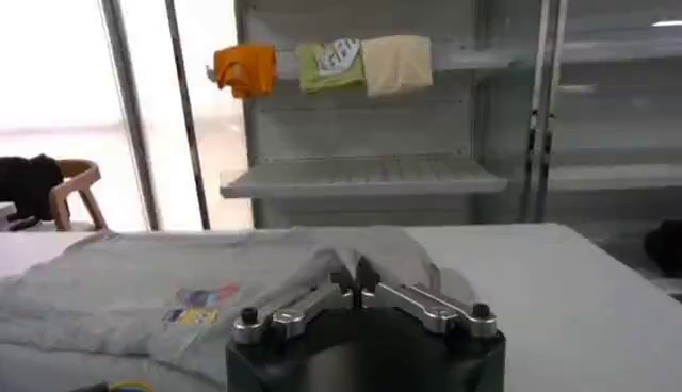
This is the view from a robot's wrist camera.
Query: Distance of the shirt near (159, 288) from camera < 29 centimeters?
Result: no
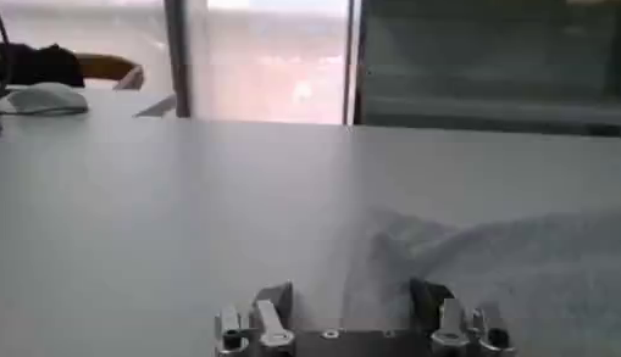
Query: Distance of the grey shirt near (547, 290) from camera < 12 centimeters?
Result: no
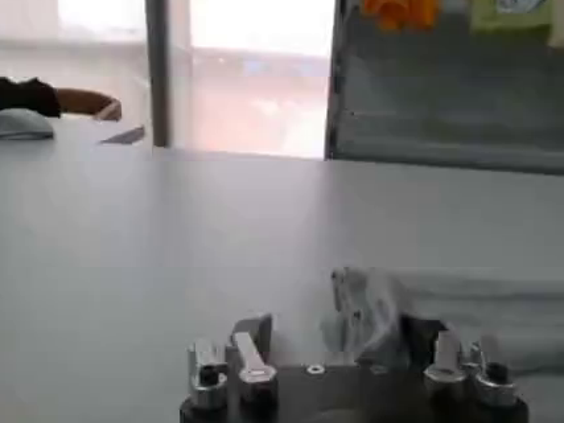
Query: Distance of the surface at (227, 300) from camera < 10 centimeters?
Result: no
